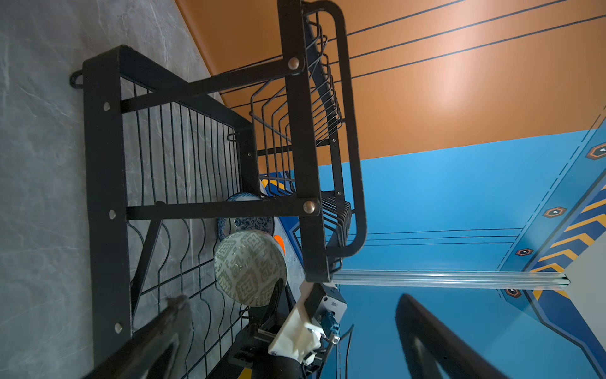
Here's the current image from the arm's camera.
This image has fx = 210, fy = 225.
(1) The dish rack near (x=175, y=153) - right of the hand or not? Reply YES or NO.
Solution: NO.
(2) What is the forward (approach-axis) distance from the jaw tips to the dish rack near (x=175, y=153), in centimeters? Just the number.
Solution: 26.5
